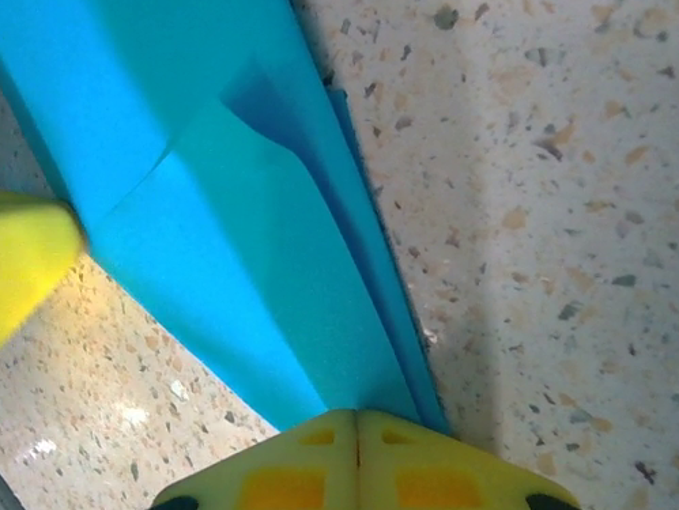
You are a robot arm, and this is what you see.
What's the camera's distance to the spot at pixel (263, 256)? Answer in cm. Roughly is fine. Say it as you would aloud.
ten centimetres
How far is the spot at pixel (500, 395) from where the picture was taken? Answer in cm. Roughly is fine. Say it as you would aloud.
eight centimetres
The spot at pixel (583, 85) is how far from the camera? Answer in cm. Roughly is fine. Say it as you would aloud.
seven centimetres
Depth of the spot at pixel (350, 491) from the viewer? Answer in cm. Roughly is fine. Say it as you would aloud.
seven centimetres
